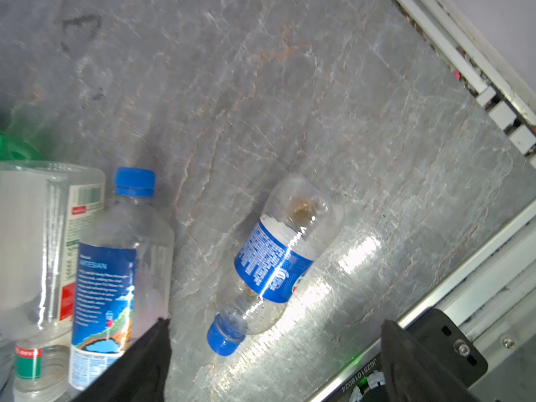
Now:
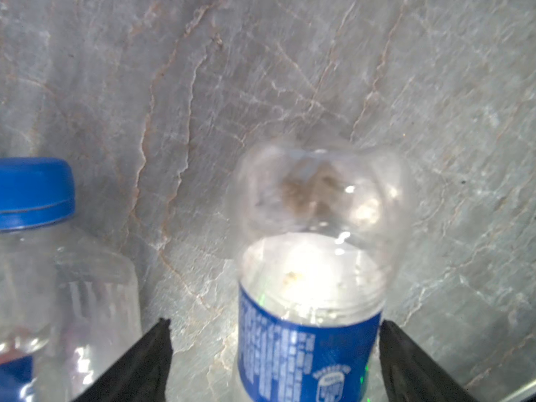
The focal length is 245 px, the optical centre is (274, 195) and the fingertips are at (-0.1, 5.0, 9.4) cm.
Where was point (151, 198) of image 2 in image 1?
[187, 196]
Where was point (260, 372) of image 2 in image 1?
[251, 261]
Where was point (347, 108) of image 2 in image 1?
[288, 156]
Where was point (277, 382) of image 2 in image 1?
[258, 266]
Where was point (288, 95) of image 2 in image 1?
[261, 149]
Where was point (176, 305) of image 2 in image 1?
[192, 261]
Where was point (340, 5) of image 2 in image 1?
[285, 113]
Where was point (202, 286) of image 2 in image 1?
[208, 249]
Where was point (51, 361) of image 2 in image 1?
[140, 264]
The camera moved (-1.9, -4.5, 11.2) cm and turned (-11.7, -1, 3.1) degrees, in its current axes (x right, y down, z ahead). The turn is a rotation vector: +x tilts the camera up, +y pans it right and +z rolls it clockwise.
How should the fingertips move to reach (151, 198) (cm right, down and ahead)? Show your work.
In image 1: (187, 196)
Lens distortion: small
Without the rotation = (187, 196) rotated by (11.7, 1, -3.1) degrees = (189, 150)
Parallax in y = 150 - 198 = -48 px
Pixels from centre = 150 - 195 = -45 px
Depth = (focal length * move down - pixels from centre * move ahead) / parallax = (245 * (-4.5) - (-45) * 11.2) / (-48) = (-1102.5 - (-504)) / (-48) = -598.5 / (-48) = 12.5 cm
Right of the camera = (x - centre x) * depth / focal length = (151 - 274) * 12.5 / 245 = -6.3 cm
Down from the camera = (y - centre y) * depth / focal length = (198 - 195) * 12.5 / 245 = 0.2 cm
Offset = (right, down, depth) - fingertips = (-6.3, 0.2, 12.5) - (-0.1, 5.0, 9.4) = (-6.2, -4.8, 3.1) cm
Between the fingers? no
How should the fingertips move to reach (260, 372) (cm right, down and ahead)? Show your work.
In image 1: (251, 261)
Lens distortion: small
Without the rotation = (251, 261) rotated by (11.7, 1, -3.1) degrees = (258, 210)
Parallax in y = 210 - 372 = -162 px
Pixels from centre = 210 - 195 = 15 px
Depth = (focal length * move down - pixels from centre * move ahead) / parallax = (245 * (-4.5) - 15 * 11.2) / (-162) = (-1102.5 - 168) / (-162) = -1270.5 / (-162) = 7.8 cm
Right of the camera ~ -0.5 cm
Down from the camera ~ 5.3 cm
Offset = (right, down, depth) - fingertips = (-0.5, 5.3, 7.8) - (-0.1, 5.0, 9.4) = (-0.4, 0.3, -1.6) cm
Between the fingers? yes
